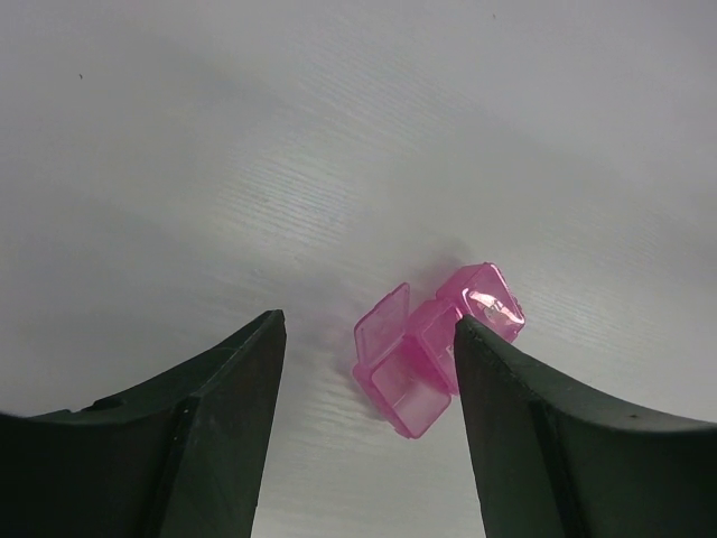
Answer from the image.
Say which is nearer to the lens: the point at column 564, row 522 or the point at column 278, row 480.
the point at column 564, row 522
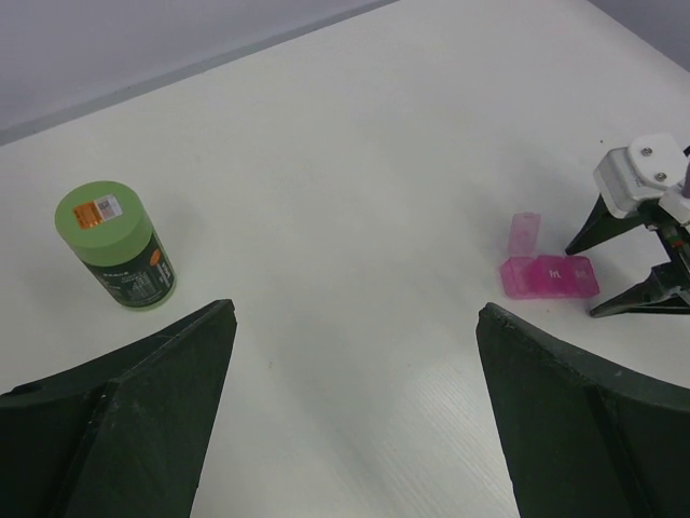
Say which is nearer to the lens: the point at column 178, row 488 or the point at column 327, row 22.
the point at column 178, row 488
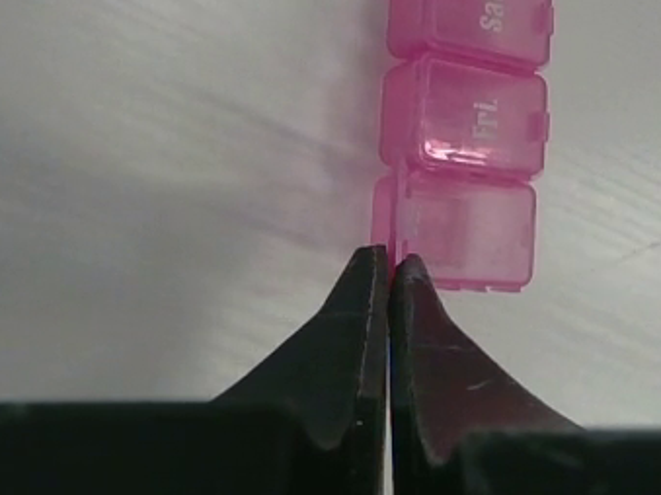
Say which is nearer to the lens: the point at column 628, row 287 or the point at column 410, row 228.
the point at column 410, row 228
